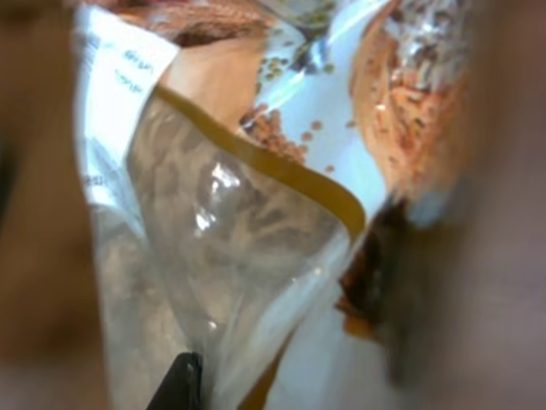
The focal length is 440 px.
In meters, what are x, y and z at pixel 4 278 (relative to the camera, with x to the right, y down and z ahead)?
(-0.385, 0.105, 0.578)

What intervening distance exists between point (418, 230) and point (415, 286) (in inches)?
1.94

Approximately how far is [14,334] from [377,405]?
1.512 ft

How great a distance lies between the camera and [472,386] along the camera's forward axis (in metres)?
0.35

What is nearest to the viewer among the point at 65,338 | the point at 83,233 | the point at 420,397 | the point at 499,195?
the point at 420,397

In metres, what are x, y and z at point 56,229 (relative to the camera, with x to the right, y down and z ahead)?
(-0.300, 0.034, 0.570)

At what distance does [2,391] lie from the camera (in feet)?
1.68

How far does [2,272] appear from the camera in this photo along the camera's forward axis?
0.58 m

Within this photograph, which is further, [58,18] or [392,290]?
[58,18]

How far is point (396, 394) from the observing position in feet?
1.21

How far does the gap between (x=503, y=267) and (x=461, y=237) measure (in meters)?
0.04

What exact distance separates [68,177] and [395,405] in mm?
494

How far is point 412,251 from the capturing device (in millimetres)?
403

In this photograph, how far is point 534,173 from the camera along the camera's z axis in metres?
0.39

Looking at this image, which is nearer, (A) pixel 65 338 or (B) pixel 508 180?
(B) pixel 508 180

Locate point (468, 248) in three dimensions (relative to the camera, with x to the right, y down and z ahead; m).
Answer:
(0.160, 0.036, 0.389)

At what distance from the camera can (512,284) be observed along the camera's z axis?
14.50 inches

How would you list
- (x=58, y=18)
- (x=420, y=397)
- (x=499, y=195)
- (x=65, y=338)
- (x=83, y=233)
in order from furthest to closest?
1. (x=58, y=18)
2. (x=83, y=233)
3. (x=65, y=338)
4. (x=499, y=195)
5. (x=420, y=397)

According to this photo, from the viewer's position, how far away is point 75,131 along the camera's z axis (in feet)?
2.02

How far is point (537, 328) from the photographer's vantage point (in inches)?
13.92

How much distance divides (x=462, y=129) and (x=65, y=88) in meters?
0.56

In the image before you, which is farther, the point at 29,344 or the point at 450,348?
the point at 29,344

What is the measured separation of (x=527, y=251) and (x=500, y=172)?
0.07 metres
